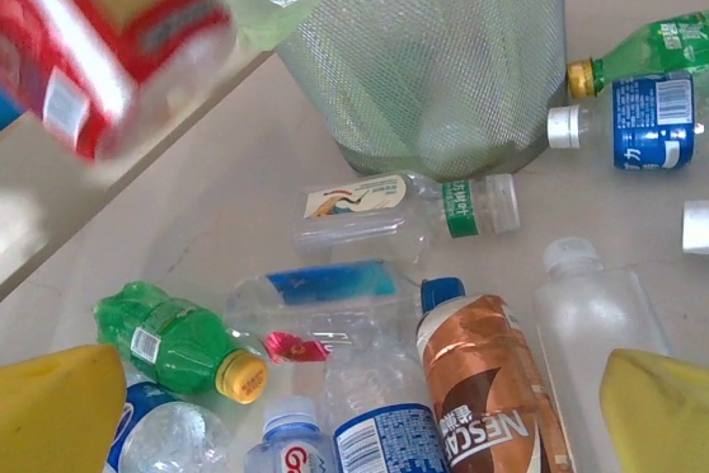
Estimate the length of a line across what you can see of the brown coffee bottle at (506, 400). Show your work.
Real span ≈ 5.5 cm
Opposite edges: (437, 419), (546, 390)
Span in pixels = √((546 - 437)² + (419 - 390)²) = 113 px
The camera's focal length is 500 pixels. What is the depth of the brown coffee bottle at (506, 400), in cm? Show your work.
Depth = focal length · real span / span in pixels = 500 · 5.5 / 113 = 24.3 cm
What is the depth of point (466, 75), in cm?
32.5
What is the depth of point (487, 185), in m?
0.341
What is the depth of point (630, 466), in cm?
8.6
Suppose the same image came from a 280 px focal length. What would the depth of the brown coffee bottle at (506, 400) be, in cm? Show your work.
Depth = focal length · real span / span in pixels = 280 · 5.5 / 113 = 13.6 cm
